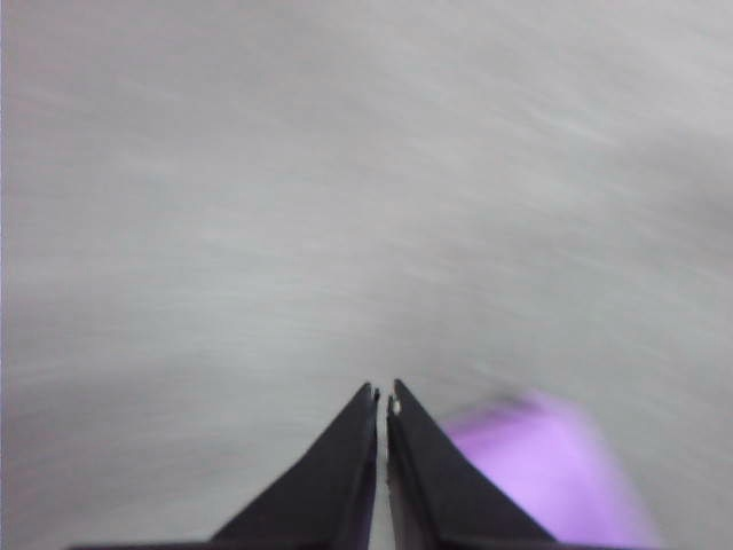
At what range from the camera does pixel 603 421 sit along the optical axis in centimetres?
35.9

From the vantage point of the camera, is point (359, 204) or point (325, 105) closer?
point (359, 204)

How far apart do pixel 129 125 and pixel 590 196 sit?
404 millimetres

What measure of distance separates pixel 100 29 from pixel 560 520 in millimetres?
528

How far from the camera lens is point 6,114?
0.388 metres

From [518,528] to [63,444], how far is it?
28.6 centimetres

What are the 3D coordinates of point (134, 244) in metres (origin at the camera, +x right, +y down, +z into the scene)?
(-0.166, -0.020, 0.353)

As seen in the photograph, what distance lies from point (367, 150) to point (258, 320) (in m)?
0.192

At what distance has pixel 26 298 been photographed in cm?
31.6

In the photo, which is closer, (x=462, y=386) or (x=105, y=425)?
(x=105, y=425)

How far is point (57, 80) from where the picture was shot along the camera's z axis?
41.8cm

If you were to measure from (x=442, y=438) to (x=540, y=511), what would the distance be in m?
0.246

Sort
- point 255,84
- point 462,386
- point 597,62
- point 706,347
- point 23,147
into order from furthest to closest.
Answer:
point 597,62 → point 255,84 → point 706,347 → point 23,147 → point 462,386

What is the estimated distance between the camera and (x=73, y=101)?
0.410m

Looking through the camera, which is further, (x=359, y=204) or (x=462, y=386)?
(x=359, y=204)

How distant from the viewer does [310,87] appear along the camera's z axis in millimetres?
486

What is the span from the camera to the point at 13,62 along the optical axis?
1.367 feet

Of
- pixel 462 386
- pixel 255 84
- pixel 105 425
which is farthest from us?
pixel 255 84

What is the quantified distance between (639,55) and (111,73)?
607 mm

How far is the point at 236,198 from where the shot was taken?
15.54 inches

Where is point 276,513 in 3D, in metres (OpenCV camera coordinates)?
(-0.015, 0.033, 0.073)

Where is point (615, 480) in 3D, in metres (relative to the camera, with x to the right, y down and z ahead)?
(0.150, 0.132, 0.335)

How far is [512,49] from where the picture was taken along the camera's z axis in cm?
60.3
